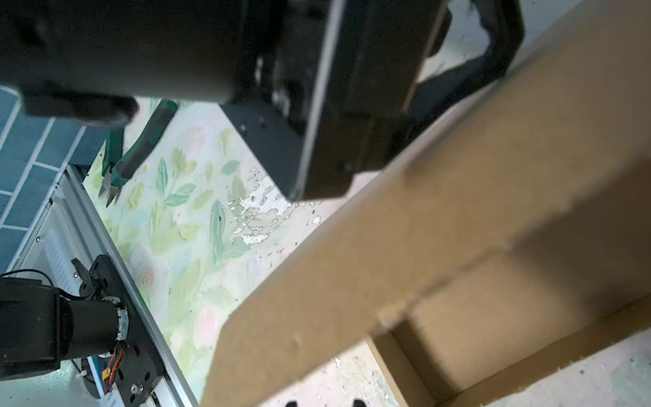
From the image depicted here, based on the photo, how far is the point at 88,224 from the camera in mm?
468

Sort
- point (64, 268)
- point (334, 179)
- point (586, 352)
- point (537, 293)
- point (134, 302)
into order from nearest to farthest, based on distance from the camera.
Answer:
point (334, 179), point (586, 352), point (537, 293), point (134, 302), point (64, 268)

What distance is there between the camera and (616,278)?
0.18 meters

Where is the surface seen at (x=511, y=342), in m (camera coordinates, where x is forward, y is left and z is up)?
(0.199, -0.125, -0.087)

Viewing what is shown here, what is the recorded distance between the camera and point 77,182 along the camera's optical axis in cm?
51.1

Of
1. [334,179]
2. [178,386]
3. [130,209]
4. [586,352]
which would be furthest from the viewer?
[130,209]

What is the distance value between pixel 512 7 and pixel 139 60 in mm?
103

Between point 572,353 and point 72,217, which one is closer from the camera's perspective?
point 572,353

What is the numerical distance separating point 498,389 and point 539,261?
0.269 feet

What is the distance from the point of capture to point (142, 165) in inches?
17.13

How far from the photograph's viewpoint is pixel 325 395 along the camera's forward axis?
0.24 m

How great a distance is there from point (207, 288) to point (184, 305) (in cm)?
4.0

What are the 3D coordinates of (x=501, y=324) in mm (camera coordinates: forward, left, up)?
(204, -120, -78)

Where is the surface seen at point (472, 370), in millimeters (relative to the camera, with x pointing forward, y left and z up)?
(204, -103, -109)

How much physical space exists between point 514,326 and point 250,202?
256 millimetres

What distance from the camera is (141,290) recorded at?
1.257ft

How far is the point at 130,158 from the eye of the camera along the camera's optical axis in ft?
1.39

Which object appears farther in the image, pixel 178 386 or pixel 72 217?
pixel 72 217

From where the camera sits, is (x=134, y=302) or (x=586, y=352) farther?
(x=134, y=302)

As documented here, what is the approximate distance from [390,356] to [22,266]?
697 mm

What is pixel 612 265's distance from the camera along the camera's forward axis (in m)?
0.19

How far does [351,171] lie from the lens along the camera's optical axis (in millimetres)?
71

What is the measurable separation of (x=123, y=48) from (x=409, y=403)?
8.74 inches
